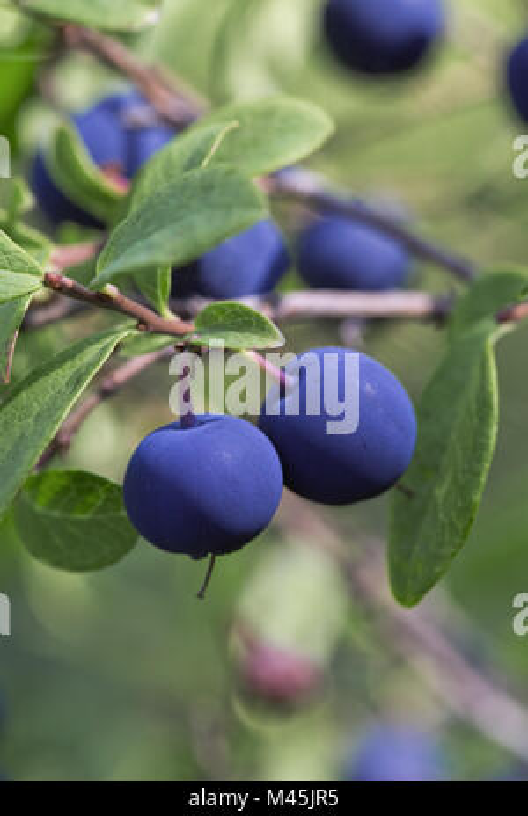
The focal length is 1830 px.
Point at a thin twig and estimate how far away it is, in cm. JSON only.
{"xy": [335, 305], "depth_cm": 13.9}
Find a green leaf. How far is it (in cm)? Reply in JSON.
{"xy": [446, 466], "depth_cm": 12.1}
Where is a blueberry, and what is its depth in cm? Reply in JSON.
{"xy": [203, 486], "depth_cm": 10.8}
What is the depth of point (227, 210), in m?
0.102
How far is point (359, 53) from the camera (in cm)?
18.0
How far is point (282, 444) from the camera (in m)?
0.113
